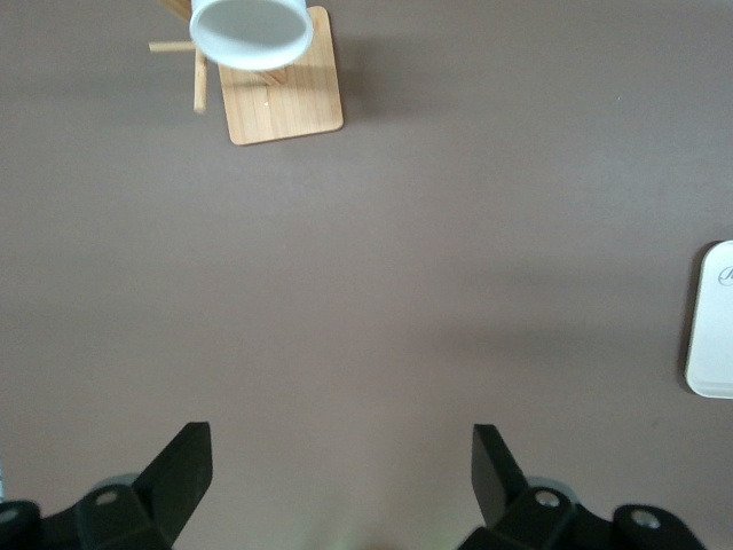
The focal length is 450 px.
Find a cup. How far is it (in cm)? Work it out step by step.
Position in the image: (258, 45)
Edge pixels: (190, 35), (312, 35)
Size in the image = 312 − 190 = 122 px
Physical size ≈ 9.1 cm
Distance = focal length × physical size ÷ size in the image = 450 × 9.1 ÷ 122 = 33.6 cm
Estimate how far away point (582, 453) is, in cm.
65.6
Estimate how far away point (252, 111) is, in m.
0.611
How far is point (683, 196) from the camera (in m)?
0.592
